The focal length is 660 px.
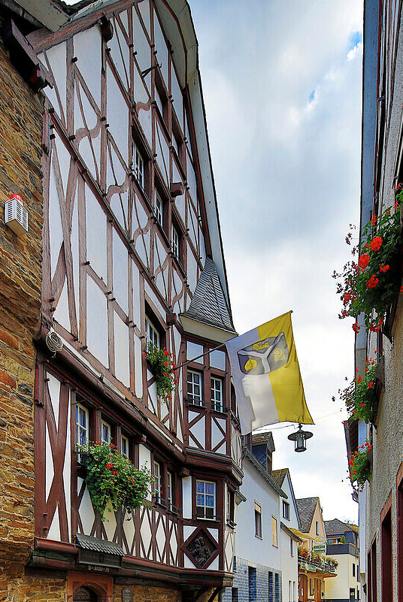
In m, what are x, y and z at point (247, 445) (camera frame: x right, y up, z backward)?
(1.61, -5.04, -22.84)

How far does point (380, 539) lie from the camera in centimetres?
867

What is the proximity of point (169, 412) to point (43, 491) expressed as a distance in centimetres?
599

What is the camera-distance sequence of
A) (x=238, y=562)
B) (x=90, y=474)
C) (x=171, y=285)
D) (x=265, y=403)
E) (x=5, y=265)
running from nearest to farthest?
1. (x=5, y=265)
2. (x=90, y=474)
3. (x=265, y=403)
4. (x=171, y=285)
5. (x=238, y=562)

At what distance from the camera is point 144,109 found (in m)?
13.7

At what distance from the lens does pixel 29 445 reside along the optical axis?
7.42 metres

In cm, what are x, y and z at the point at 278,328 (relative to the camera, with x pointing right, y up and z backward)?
(136, -49, -1158)

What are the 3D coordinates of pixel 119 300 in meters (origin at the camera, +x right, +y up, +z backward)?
(-1.38, 0.01, -10.95)

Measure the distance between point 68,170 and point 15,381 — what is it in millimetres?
3400

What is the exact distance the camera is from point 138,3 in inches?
532

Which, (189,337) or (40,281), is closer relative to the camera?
(40,281)

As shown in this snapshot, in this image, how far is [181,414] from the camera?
1455 centimetres

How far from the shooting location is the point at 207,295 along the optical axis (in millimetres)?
17006

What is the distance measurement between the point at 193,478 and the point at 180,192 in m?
6.57

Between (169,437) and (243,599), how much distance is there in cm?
957

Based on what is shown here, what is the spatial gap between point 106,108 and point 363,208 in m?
4.62

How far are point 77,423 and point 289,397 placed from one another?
12.6 ft

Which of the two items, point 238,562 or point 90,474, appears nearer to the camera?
point 90,474

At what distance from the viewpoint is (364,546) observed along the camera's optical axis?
64.4 ft

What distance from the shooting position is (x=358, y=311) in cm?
552

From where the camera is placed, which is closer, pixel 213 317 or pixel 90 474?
pixel 90 474

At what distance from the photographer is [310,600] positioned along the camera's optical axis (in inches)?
1697

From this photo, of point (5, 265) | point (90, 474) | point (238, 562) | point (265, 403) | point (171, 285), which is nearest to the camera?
point (5, 265)
